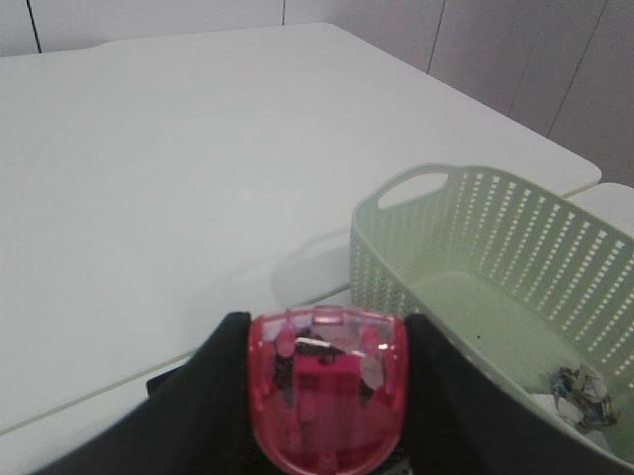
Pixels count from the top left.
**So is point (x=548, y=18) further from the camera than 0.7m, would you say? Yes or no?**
Yes.

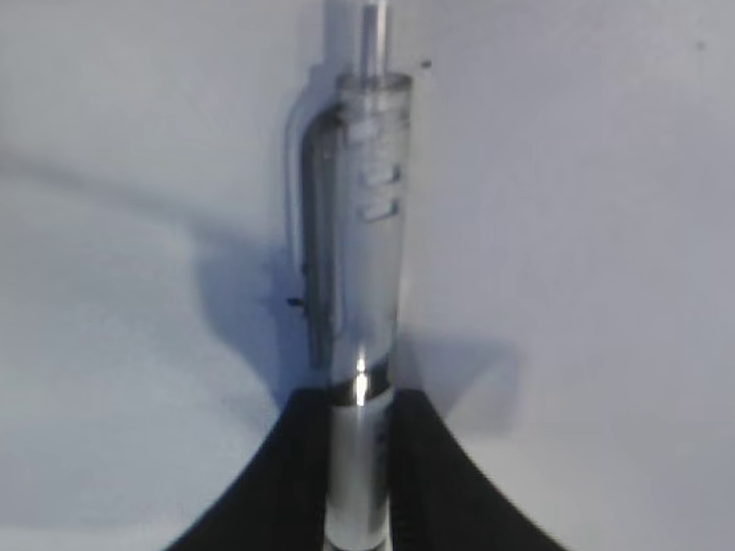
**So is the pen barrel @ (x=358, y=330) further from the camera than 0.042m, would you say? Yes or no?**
Yes.

